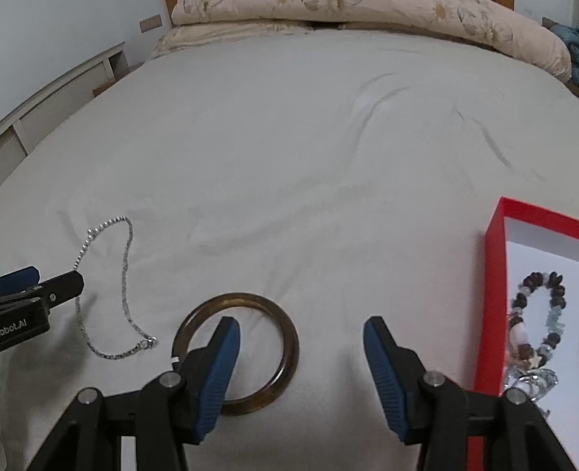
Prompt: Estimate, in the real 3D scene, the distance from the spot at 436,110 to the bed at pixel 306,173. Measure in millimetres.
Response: 227 millimetres.

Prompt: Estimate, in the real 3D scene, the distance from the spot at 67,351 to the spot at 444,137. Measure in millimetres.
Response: 419 millimetres.

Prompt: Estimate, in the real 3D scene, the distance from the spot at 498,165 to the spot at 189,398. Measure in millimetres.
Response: 326 millimetres.

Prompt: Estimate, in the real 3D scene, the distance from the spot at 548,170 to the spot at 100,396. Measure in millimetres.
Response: 415 millimetres.

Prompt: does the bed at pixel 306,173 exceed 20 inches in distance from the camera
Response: No.

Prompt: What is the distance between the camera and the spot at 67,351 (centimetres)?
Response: 16.2 centimetres.

